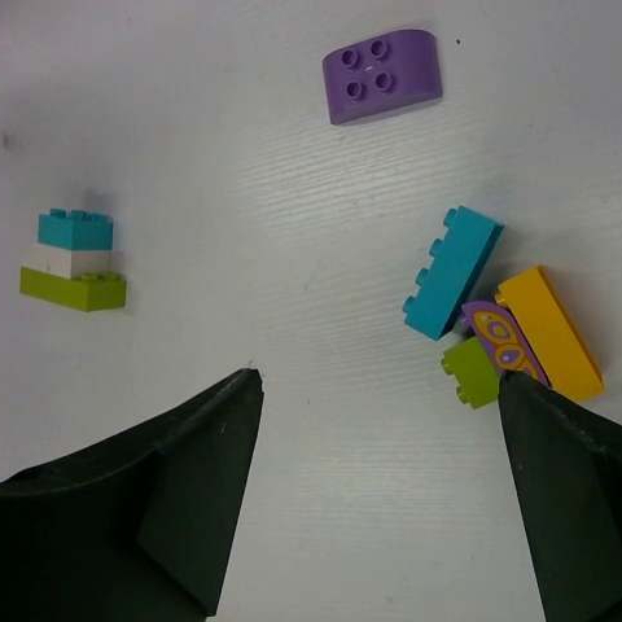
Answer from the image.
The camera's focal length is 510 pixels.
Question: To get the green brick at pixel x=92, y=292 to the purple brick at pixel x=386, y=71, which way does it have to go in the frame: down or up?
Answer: up

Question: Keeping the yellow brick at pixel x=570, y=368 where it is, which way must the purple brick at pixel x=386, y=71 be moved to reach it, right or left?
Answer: right

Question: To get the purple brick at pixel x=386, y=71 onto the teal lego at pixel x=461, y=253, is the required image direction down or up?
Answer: down

